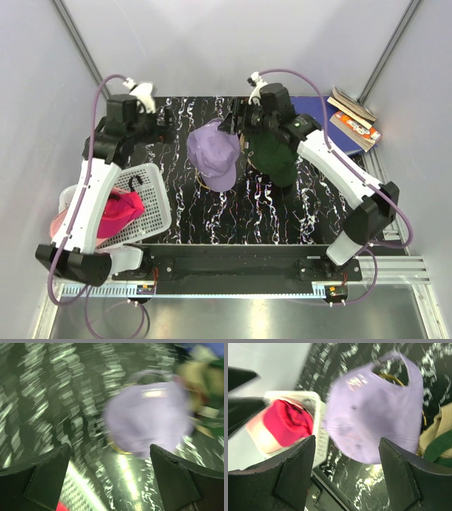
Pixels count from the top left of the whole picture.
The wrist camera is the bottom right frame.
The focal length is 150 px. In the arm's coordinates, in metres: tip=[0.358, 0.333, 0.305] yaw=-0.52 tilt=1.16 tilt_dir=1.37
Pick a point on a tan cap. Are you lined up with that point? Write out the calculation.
Tan cap: pixel (442, 422)
Where the gripper would land, going straight down: (376, 441)
Gap right in the picture ~ 0.079 m
Gap up in the picture ~ 0.019 m
Picture right, in the arm's axes = (cos(yaw), sin(yaw)) = (cos(-0.52), sin(-0.52)) = (0.868, -0.497)
Picture up, in the arm's axes = (-sin(yaw), cos(yaw)) = (0.497, 0.868)
Move = gap right * picture right + gap up * picture up = 0.079 * (0.868, -0.497) + 0.019 * (0.497, 0.868) = (0.078, -0.023) m
Target = tip + move = (0.358, 0.333) + (0.078, -0.023) = (0.436, 0.310) m
Distance to move = sqrt(0.078**2 + (-0.023)**2) = 0.081 m
Lined up (within 0.02 m)? 0.081 >= 0.02, so no
